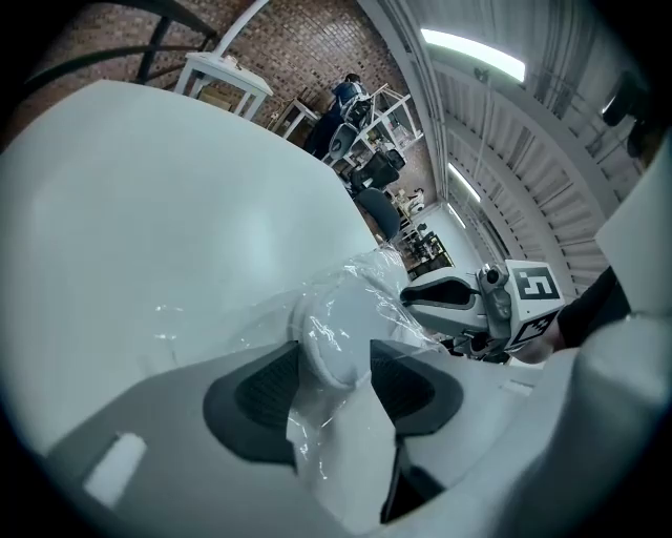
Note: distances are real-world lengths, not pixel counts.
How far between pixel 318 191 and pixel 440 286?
0.880 ft

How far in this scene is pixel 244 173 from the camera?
6.53 inches

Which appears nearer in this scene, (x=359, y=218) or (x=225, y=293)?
(x=225, y=293)

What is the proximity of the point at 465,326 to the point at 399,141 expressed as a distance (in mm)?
3378

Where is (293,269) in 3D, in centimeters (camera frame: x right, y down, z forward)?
(-4.2, 0.5, 15.6)

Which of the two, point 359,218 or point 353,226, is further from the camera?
point 359,218

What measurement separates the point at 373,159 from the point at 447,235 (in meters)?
3.96

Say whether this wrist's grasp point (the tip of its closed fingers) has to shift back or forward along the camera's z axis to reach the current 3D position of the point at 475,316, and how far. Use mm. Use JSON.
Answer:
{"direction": "forward", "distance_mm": 27}

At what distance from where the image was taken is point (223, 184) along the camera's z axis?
13.5 cm

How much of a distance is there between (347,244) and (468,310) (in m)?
0.20

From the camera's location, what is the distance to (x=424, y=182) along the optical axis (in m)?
4.80

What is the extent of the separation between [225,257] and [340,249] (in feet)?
0.55

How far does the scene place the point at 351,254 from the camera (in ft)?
0.86

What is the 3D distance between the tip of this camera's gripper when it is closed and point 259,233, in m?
0.12

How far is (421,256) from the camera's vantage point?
4396 millimetres

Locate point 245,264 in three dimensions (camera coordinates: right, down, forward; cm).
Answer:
(-7.3, 0.0, 11.8)

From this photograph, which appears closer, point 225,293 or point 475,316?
point 225,293

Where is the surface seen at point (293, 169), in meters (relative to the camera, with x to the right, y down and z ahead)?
(-0.080, -0.181, 0.270)

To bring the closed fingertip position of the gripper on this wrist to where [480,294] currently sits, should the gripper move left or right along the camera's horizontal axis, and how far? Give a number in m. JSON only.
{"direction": "right", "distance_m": 0.172}

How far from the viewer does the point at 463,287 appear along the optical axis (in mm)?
170

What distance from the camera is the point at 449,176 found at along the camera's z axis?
3.97m

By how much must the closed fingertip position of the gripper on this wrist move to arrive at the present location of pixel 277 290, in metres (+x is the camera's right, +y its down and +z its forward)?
(-0.058, -0.031, 0.021)

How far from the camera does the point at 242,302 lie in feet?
0.34

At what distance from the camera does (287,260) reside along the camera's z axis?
0.16 metres

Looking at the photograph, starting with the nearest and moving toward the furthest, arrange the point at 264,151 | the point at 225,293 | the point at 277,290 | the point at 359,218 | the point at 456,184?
the point at 225,293 → the point at 277,290 → the point at 264,151 → the point at 359,218 → the point at 456,184

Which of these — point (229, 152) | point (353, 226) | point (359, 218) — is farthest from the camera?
point (359, 218)

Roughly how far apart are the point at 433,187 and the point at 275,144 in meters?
6.68
